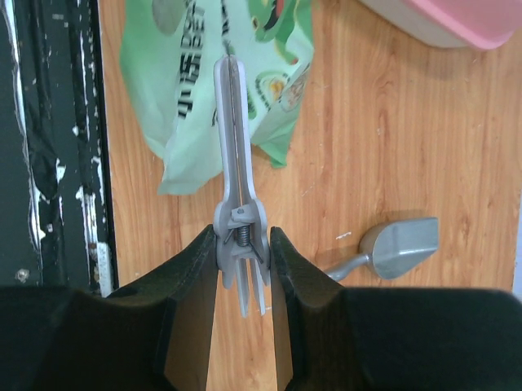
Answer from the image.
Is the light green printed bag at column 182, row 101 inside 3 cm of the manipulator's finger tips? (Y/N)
N.
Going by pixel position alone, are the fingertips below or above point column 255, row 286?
Above.
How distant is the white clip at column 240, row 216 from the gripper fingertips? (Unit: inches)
0.5 in.
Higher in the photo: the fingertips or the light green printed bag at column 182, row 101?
The light green printed bag at column 182, row 101.
